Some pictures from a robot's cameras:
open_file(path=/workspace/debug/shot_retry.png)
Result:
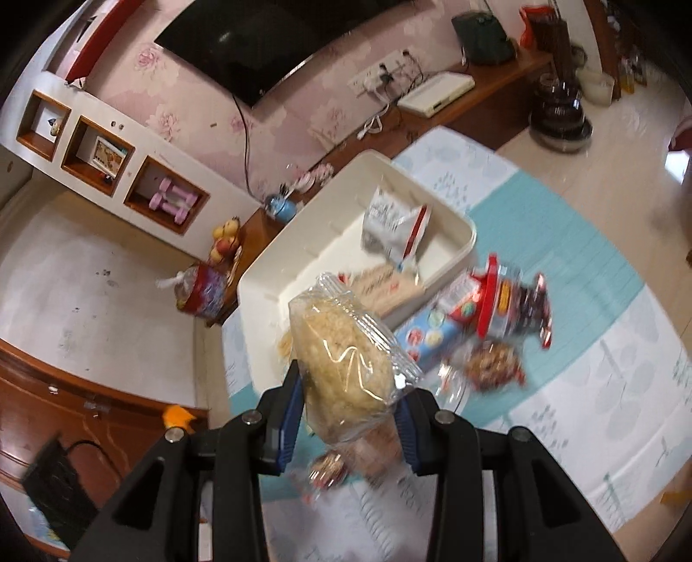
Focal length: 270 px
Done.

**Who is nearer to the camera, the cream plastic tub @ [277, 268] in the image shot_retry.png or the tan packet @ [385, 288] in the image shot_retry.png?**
The tan packet

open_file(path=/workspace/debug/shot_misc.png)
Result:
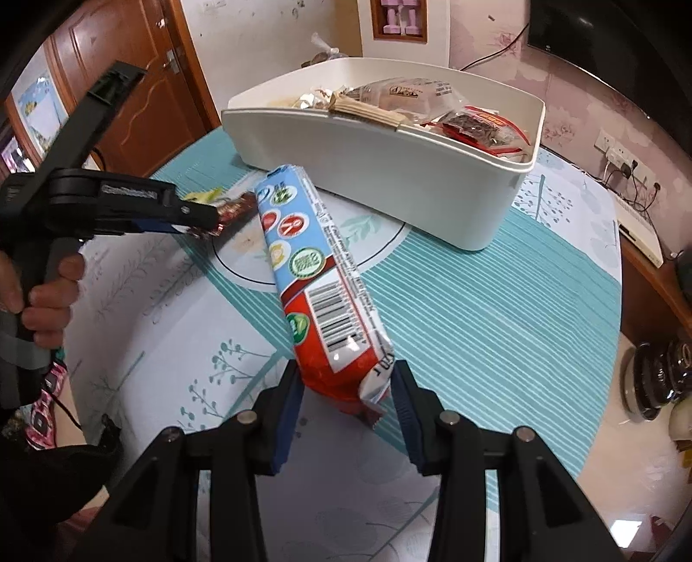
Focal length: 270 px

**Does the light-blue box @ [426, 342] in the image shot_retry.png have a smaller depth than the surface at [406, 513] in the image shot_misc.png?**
No

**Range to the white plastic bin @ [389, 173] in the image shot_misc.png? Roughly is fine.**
Around 16 cm

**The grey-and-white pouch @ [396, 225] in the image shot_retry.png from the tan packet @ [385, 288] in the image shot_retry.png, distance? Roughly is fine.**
Around 11 cm

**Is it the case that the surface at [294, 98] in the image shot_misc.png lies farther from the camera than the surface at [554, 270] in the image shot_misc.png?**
Yes

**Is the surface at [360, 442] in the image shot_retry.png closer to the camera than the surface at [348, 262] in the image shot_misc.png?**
No

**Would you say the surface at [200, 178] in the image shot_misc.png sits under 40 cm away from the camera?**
Yes

